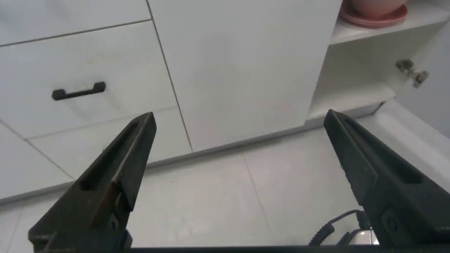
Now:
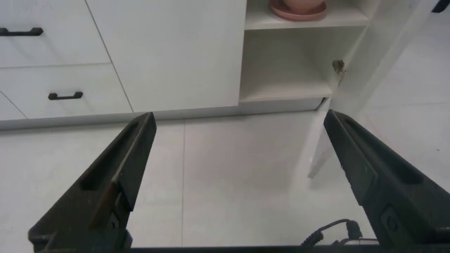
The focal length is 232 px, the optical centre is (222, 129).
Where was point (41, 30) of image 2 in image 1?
[103, 85]
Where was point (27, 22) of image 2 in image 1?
[89, 78]
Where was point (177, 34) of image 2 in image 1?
[256, 63]
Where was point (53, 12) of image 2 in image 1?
[121, 62]
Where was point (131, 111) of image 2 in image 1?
[191, 151]
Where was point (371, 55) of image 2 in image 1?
out of view
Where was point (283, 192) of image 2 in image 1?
hidden
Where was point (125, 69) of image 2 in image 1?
[193, 109]
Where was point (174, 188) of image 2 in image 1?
[258, 230]
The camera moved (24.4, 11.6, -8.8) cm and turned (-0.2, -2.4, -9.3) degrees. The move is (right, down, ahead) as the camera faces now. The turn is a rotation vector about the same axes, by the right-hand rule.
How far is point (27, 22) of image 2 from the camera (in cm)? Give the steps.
Same point in image 1: (89, 78)
Lens distortion: small
Corrected for the turn = (89, 78) rotated by (0.2, 2.4, 9.3) degrees = (111, 59)
Disparity in x = 111 - 27 = 84 px
Pixels from centre = 111 - 222 = -111 px
Depth = (focal length × move right - pixels from centre × move ahead) / disparity = (232 × 24.4 - (-111) × (-8.8)) / 84 = (5660.8 - 976.8) / 84 = 4684 / 84 = 55.8 cm
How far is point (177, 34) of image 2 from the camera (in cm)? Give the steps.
Same point in image 1: (256, 63)
Lens distortion: small
Corrected for the turn = (256, 63) rotated by (0.2, 2.4, 9.3) degrees = (276, 69)
Disparity in x = 276 - 177 = 99 px
Pixels from centre = 276 - 222 = 54 px
Depth = (focal length × move right - pixels from centre × move ahead) / disparity = (232 × 24.4 - 54 × (-8.8)) / 99 = (5660.8 - (-475.2)) / 99 = 6136 / 99 = 62.0 cm
